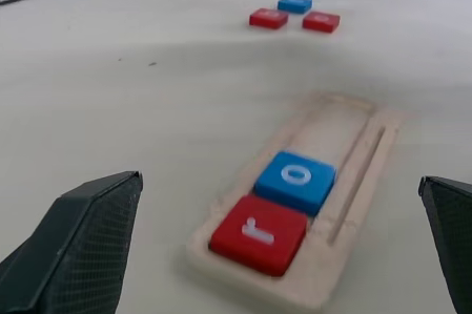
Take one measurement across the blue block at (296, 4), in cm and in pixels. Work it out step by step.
Physical size ~ 3.5 cm
Opposite edges: (278, 2), (311, 6)
Size in the image = sqrt((311 - 278)**2 + (6 - 2)**2) = 33 px
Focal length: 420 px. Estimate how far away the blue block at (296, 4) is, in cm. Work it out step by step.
Depth = focal length * physical size / size in the image = 420 * 3.5 / 33 = 44.5 cm
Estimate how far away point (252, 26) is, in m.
0.403
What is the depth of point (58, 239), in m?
0.065
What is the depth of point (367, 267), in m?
0.180
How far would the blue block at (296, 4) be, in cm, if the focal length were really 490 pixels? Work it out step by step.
Depth = focal length * physical size / size in the image = 490 * 3.5 / 33 = 52.0 cm
